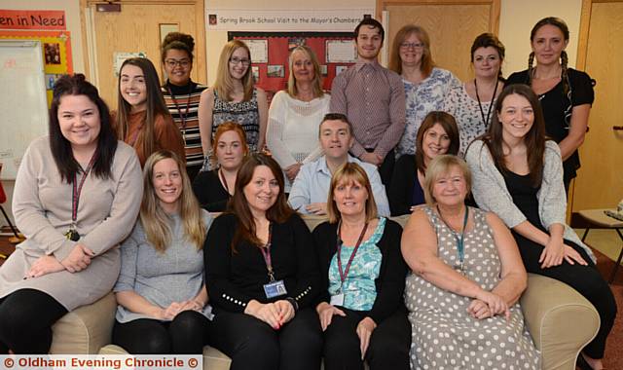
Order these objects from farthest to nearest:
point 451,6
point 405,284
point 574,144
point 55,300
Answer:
1. point 451,6
2. point 574,144
3. point 405,284
4. point 55,300

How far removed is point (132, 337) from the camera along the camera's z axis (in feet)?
6.81

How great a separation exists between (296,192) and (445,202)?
3.14 ft

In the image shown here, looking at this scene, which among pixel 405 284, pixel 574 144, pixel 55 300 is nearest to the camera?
pixel 55 300

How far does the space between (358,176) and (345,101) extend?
1167 mm

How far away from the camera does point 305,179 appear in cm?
304

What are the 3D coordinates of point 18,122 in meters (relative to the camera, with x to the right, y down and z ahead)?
(-2.95, -0.63, 5.17)

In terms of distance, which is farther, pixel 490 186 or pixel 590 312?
pixel 490 186

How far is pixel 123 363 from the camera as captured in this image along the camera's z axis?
2031 millimetres

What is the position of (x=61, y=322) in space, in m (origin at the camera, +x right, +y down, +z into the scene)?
(-0.99, 0.54, 2.03)

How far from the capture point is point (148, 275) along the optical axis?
2.34 metres

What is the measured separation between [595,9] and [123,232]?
491cm

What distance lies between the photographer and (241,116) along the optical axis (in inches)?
134

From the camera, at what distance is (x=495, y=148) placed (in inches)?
104

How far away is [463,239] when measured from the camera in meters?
2.36

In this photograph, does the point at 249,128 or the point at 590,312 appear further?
the point at 249,128

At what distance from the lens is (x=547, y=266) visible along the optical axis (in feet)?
7.96

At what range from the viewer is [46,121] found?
522 cm

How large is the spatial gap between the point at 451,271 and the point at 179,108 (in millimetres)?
2164

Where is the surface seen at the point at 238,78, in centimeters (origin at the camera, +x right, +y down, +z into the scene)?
(-48, -71, 341)

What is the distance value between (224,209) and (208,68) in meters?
2.76

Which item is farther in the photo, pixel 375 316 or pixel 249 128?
pixel 249 128

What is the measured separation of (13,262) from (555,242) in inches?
97.4
